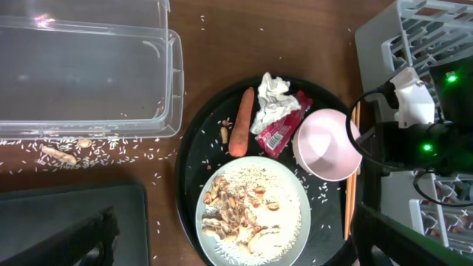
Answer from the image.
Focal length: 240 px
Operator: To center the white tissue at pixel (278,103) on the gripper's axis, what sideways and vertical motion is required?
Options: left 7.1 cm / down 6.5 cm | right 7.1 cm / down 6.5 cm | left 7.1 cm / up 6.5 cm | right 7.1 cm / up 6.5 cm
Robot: right 7.1 cm / down 6.5 cm
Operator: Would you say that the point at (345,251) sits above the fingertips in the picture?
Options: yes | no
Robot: no
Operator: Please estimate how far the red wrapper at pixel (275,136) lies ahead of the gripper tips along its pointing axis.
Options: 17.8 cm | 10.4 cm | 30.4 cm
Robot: 30.4 cm
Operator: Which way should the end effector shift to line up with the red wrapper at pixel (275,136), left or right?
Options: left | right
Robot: right
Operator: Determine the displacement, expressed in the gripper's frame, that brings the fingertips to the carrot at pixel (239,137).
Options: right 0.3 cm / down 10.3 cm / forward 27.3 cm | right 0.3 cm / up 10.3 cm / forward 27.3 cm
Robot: right 0.3 cm / down 10.3 cm / forward 27.3 cm
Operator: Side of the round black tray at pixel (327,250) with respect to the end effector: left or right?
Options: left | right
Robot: right
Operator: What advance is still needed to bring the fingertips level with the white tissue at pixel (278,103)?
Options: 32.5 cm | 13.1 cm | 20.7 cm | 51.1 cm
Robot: 32.5 cm
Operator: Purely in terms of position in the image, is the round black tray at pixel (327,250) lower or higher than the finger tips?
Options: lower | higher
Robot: lower
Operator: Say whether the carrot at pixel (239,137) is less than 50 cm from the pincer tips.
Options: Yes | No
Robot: Yes
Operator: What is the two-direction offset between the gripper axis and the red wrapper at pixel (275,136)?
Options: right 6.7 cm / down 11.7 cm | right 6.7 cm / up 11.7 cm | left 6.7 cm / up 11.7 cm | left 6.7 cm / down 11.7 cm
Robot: right 6.7 cm / down 11.7 cm
